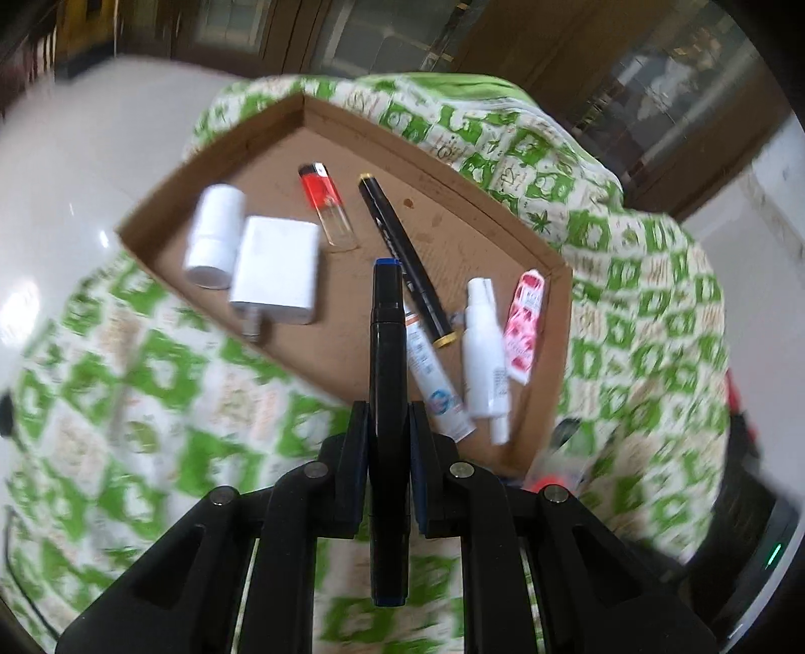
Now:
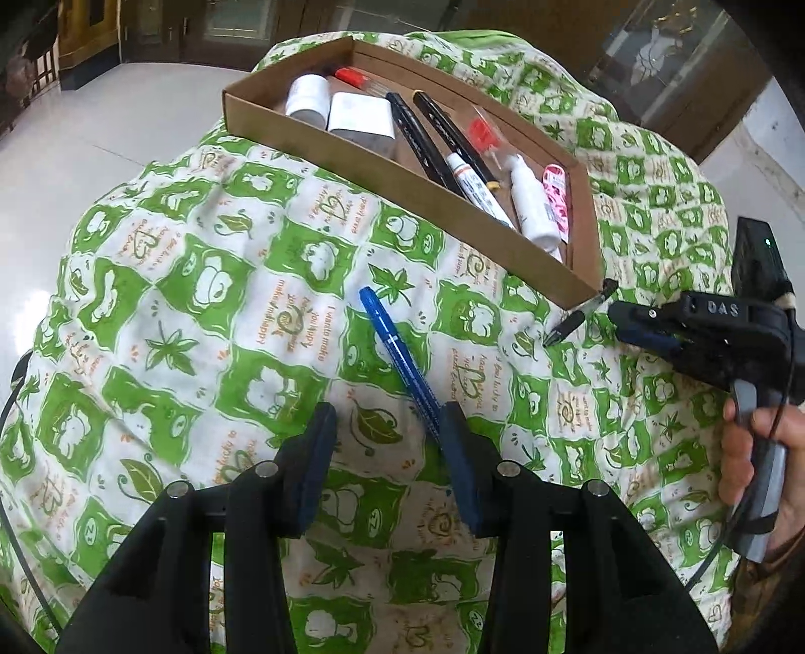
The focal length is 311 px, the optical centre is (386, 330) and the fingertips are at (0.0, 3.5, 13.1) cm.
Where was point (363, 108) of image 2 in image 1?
[278, 250]
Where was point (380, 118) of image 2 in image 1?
[296, 273]
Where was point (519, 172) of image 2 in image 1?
[476, 313]
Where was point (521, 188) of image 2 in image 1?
[473, 343]
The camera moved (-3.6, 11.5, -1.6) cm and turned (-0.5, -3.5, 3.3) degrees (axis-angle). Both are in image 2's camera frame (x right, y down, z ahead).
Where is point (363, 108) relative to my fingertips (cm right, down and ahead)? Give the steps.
Match in image 1: (278, 250)
Lens distortion: too large to triangulate
Depth ~ 17.8 cm
Right of the camera ~ -1.7 cm
Down from the camera ~ -15.7 cm
Offset = (right, down, depth) - fingertips = (-1.7, -15.7, 17.8) - (0.0, 3.5, 13.1) = (-1.7, -19.2, 4.7) cm
Is that point where the fingertips would close? no
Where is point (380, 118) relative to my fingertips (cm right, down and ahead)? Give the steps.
Match in image 1: (296, 273)
Lens distortion: too large to triangulate
Depth ~ 17.8 cm
Right of the camera ~ -0.5 cm
Down from the camera ~ -14.6 cm
Offset = (right, down, depth) - fingertips = (-0.5, -14.6, 17.8) - (0.0, 3.5, 13.1) = (-0.5, -18.1, 4.7) cm
Is that point where the fingertips would close? no
